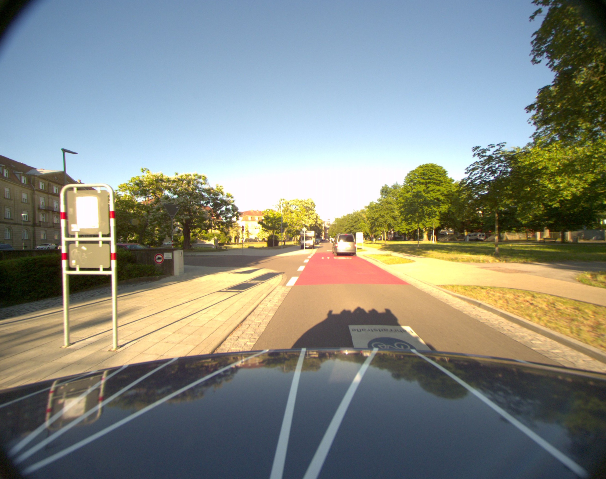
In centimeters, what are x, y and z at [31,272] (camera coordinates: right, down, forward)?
(-1050, 116, 820)

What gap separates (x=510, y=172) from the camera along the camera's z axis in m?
11.6

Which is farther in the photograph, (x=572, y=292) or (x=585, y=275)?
(x=585, y=275)

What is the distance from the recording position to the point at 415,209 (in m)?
19.8

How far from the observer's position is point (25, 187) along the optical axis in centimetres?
4671

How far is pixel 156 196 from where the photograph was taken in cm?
2675

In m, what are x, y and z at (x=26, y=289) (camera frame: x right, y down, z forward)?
(-10.89, 1.88, 8.34)

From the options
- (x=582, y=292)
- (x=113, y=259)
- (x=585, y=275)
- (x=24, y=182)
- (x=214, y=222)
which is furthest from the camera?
(x=24, y=182)

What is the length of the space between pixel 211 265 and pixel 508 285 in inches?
565

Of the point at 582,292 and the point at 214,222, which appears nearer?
the point at 582,292

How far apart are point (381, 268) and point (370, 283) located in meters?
3.85

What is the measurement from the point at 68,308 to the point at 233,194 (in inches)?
999

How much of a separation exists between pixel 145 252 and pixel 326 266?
27.5 ft

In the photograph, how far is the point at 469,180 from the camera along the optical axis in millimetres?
11764

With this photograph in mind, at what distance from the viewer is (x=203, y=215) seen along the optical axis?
73.5 ft

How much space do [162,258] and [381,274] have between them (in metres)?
9.17

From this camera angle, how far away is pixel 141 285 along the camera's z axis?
7.61m

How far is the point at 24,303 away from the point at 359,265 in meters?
15.1

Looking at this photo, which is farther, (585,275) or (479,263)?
(479,263)

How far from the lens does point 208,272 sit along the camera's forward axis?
1017cm

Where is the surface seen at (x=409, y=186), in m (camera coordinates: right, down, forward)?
(26.05, -13.56, 52.41)

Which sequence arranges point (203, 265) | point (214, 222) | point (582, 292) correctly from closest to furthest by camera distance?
point (582, 292), point (203, 265), point (214, 222)

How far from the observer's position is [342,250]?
16.0 meters
